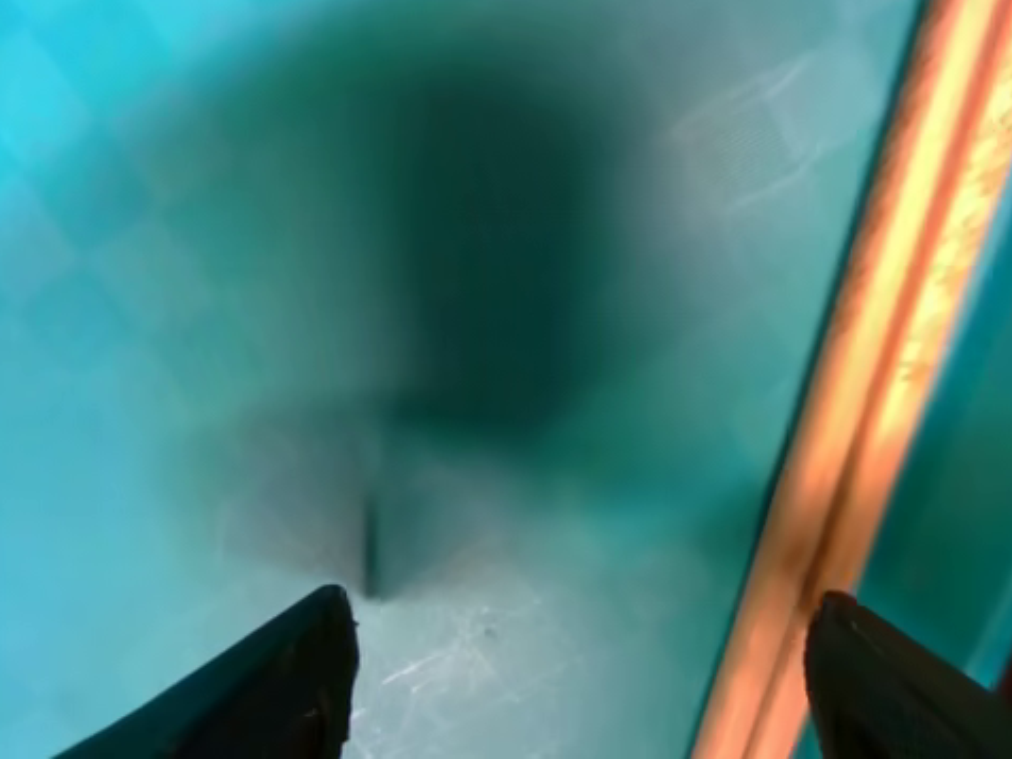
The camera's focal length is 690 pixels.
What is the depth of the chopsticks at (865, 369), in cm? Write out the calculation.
True size ≈ 1.6 cm
Edges: (820, 354), (931, 393)
Size in the image = sqrt((931 - 820)^2 + (393 - 354)^2) = 118 px
Distance = focal length * true size / size in the image = 690 * 1.6 / 118 = 9.4 cm
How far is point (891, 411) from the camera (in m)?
0.094
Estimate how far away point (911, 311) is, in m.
0.091
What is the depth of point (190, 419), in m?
0.096
